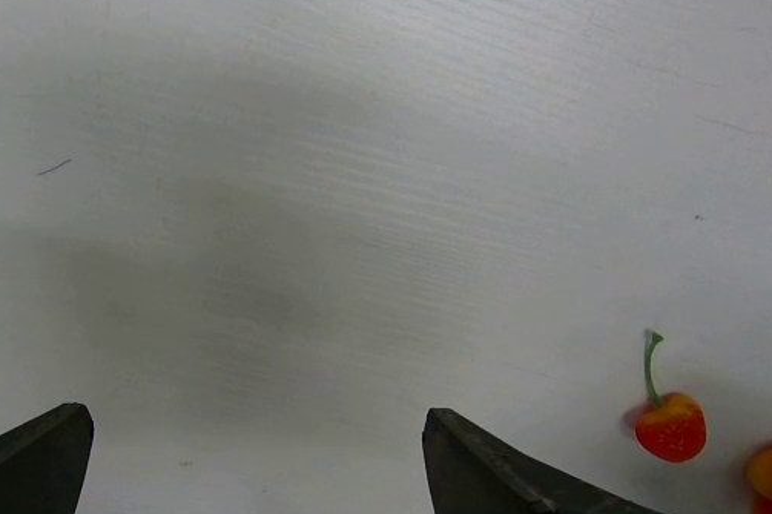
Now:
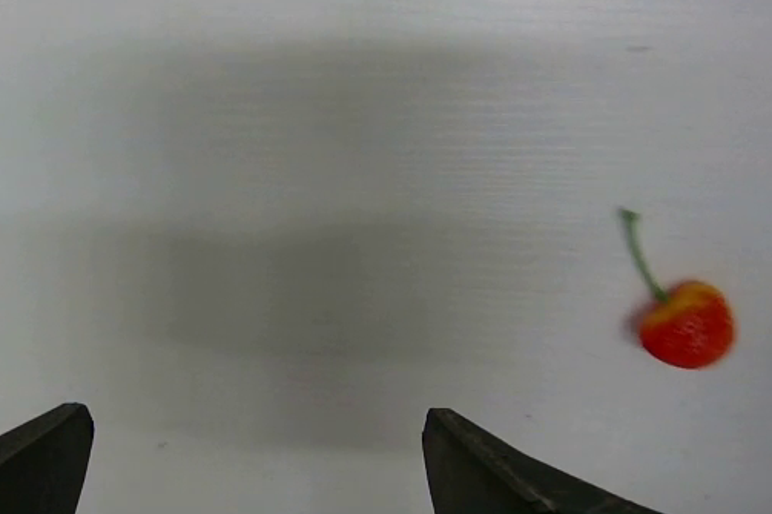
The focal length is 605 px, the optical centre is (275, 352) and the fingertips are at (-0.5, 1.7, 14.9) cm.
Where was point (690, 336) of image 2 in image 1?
[677, 437]
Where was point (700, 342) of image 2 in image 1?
[682, 442]
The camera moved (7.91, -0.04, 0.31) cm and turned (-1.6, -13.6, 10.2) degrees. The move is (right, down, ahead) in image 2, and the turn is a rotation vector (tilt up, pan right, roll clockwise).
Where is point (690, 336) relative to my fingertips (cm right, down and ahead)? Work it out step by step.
Match in image 1: (677, 437)
Lens distortion: small
With the camera's turn undone = (677, 437) rotated by (1.6, 13.6, -10.2) degrees = (937, 334)
Shift in x = 937 - 690 = 247 px
Pixels from centre = 937 - 275 = 662 px
Depth = (focal length · move right - pixels from centre · move ahead) / shift = (605 · 7.91 - 662 · 0.31) / 247 = (4785.55 - 205.22) / 247 = 4580.33 / 247 = 18.5 cm
Right of the camera ≈ 12.9 cm
Down from the camera ≈ -0.5 cm
From the fingertips = (right, down, depth) - fingertips = (12.9, -0.5, 18.5) - (-0.5, 1.7, 14.9) = (13.4, -2.2, 3.6) cm
Between the fingers? no
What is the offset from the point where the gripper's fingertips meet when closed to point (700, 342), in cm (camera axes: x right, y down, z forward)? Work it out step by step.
Match in image 1: (682, 442)
Lens distortion: small
With the camera's turn undone = (682, 442) rotated by (1.6, 13.6, -10.2) degrees = (945, 339)
Shift in x = 945 - 700 = 245 px
Pixels from centre = 945 - 275 = 670 px
Depth = (focal length · move right - pixels from centre · move ahead) / shift = (605 · 7.91 - 670 · 0.31) / 245 = (4785.55 - 207.7) / 245 = 4577.85 / 245 = 18.7 cm
Right of the camera ≈ 13.3 cm
Down from the camera ≈ -0.3 cm
From the fingertips = (right, down, depth) - fingertips = (13.3, -0.3, 18.7) - (-0.5, 1.7, 14.9) = (13.8, -2.0, 3.8) cm
Between the fingers? no
